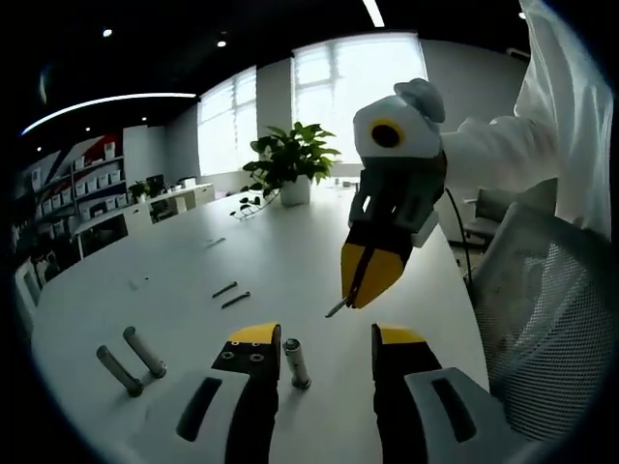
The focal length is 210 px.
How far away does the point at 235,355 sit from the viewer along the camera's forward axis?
0.242 feet

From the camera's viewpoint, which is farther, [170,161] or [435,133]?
[170,161]

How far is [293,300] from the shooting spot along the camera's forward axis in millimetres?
283

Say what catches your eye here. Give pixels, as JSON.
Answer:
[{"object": "mesh chair", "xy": [542, 291]}]

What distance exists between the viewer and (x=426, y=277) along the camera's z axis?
0.31 metres

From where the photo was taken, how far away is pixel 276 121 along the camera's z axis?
8.373 ft

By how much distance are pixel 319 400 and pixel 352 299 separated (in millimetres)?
103

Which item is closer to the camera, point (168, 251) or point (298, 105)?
point (168, 251)

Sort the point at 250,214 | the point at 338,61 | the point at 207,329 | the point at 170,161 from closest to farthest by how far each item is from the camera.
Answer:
the point at 207,329
the point at 250,214
the point at 338,61
the point at 170,161

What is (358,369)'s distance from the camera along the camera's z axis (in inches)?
6.71

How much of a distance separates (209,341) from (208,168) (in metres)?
4.28

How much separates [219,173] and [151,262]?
3.66 metres

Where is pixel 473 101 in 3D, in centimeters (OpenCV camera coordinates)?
(174.3, -156.1, 148.1)

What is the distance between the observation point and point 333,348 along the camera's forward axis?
20.0cm

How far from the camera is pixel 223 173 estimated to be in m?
3.41

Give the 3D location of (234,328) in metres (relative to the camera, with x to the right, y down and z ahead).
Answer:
(-0.112, 0.118, 0.226)

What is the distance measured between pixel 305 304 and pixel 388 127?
0.24 meters

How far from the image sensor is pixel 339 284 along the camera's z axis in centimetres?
31.6
